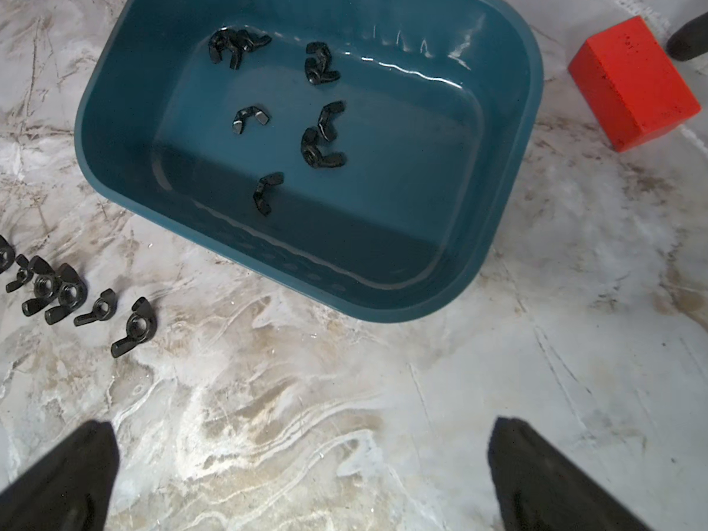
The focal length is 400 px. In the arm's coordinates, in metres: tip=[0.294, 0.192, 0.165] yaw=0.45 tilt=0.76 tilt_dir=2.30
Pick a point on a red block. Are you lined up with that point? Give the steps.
Red block: at (638, 94)
Going straight down, the gripper lands at: (372, 372)
Error right in the picture ≈ 0.144 m
Error up in the picture ≈ 0.133 m
Picture right, in the arm's axes = (cos(yaw), sin(yaw)) = (cos(0.45), sin(0.45)) = (0.900, 0.435)
Picture up, in the arm's axes = (-sin(yaw), cos(yaw)) = (-0.435, 0.900)
Move = error right × picture right + error up × picture up = 0.144 × (0.900, 0.435) + 0.133 × (-0.435, 0.900) = (0.072, 0.182) m
New position = tip + move = (0.294, 0.192) + (0.072, 0.182) = (0.366, 0.374) m
Length of the move = √(0.072² + 0.182²) = 0.196 m
Lined up (within 0.02 m)? 0.196 ≥ 0.02, so no
